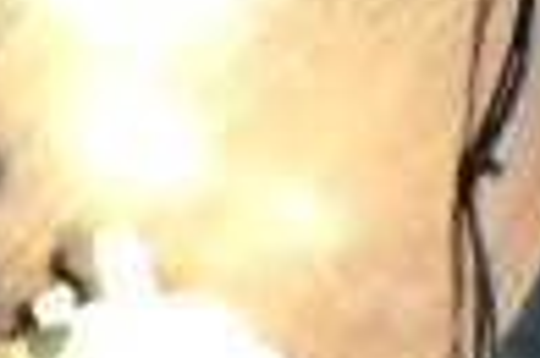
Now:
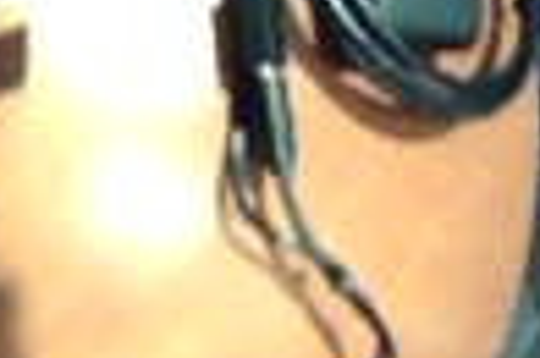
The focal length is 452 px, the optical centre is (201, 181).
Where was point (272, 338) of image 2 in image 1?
out of view
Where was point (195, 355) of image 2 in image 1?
out of view
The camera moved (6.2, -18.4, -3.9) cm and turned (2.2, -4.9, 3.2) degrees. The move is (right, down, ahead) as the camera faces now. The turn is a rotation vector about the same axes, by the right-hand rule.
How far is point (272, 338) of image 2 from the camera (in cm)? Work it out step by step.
Match in image 1: out of view, so can't triangulate
Depth by eye ~ 16.1 cm
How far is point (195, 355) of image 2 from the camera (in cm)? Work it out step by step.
Match in image 1: out of view, so can't triangulate
Depth by eye ~ 15.2 cm
